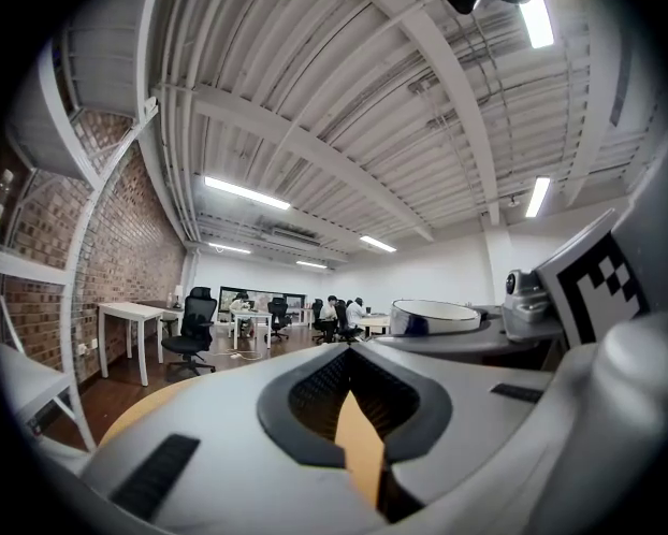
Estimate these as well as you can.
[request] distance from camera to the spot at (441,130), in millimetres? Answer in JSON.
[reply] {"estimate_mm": 1218}
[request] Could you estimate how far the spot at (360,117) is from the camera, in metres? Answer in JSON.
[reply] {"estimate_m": 1.265}
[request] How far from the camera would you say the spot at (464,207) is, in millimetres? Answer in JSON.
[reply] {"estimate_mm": 2517}
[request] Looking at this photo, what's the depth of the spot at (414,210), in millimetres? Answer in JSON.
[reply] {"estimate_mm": 2848}
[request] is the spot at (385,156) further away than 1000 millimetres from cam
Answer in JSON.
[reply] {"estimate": true}
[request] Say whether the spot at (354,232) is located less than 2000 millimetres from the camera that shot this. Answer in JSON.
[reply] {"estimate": false}
